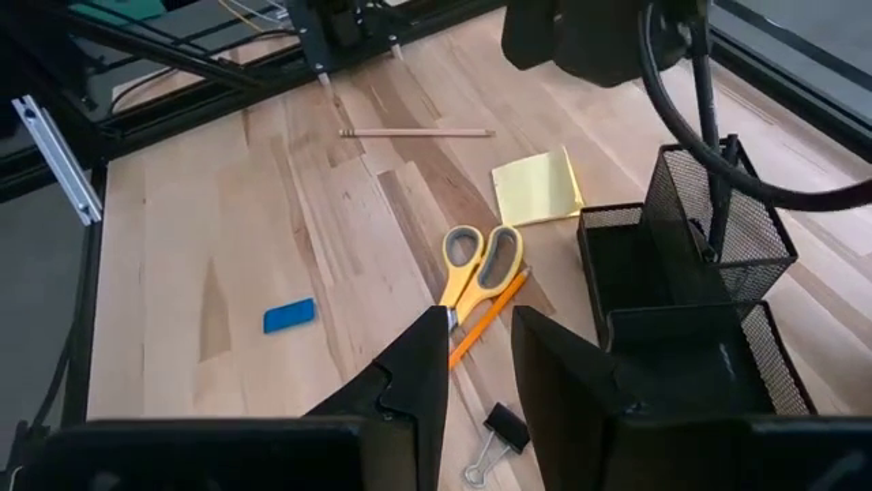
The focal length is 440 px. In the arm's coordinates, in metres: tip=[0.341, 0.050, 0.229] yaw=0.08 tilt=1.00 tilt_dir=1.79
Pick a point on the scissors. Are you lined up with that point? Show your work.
Scissors: at (473, 285)
Where the gripper would land if lowered vertically: (534, 472)
Gap right in the picture ≈ -0.035 m
Gap up in the picture ≈ 0.142 m
Picture right, in the arm's axes = (cos(yaw), sin(yaw)) = (cos(0.08), sin(0.08)) = (0.997, 0.080)
Picture up, in the arm's axes = (-sin(yaw), cos(yaw)) = (-0.080, 0.997)
Move = gap right · picture right + gap up · picture up = -0.035 · (0.997, 0.080) + 0.142 · (-0.080, 0.997) = (-0.046, 0.139) m
Goal = tip + move = (0.341, 0.050) + (-0.046, 0.139) = (0.295, 0.189) m
Length of the move = √((-0.046)² + 0.139²) = 0.146 m
Lined up (within 0.02 m)? 0.146 ≥ 0.02, so no
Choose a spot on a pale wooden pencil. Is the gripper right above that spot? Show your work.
Pale wooden pencil: at (379, 131)
Where the gripper would land if lowered vertically: (534, 472)
Gap right in the picture ≈ -0.137 m
Gap up in the picture ≈ 0.362 m
Picture right, in the arm's axes = (cos(yaw), sin(yaw)) = (cos(0.08), sin(0.08)) = (0.997, 0.080)
Picture up, in the arm's axes = (-sin(yaw), cos(yaw)) = (-0.080, 0.997)
Move = gap right · picture right + gap up · picture up = -0.137 · (0.997, 0.080) + 0.362 · (-0.080, 0.997) = (-0.166, 0.350) m
Goal = tip + move = (0.341, 0.050) + (-0.166, 0.350) = (0.175, 0.400) m
Length of the move = √((-0.166)² + 0.350²) = 0.387 m
Lined up (within 0.02 m)? 0.387 ≥ 0.02, so no
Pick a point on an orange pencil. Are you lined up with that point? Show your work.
Orange pencil: at (519, 280)
Where the gripper would land if lowered vertically: (534, 472)
Gap right in the picture ≈ 0.005 m (as if seen from straight overhead; perspective puts the point's pixel left of the landing spot)
Gap up in the picture ≈ 0.147 m
Picture right, in the arm's axes = (cos(yaw), sin(yaw)) = (cos(0.08), sin(0.08)) = (0.997, 0.080)
Picture up, in the arm's axes = (-sin(yaw), cos(yaw)) = (-0.080, 0.997)
Move = gap right · picture right + gap up · picture up = 0.005 · (0.997, 0.080) + 0.147 · (-0.080, 0.997) = (-0.007, 0.147) m
Goal = tip + move = (0.341, 0.050) + (-0.007, 0.147) = (0.334, 0.197) m
Length of the move = √((-0.007)² + 0.147²) = 0.147 m
Lined up (within 0.02 m)? 0.147 ≥ 0.02, so no
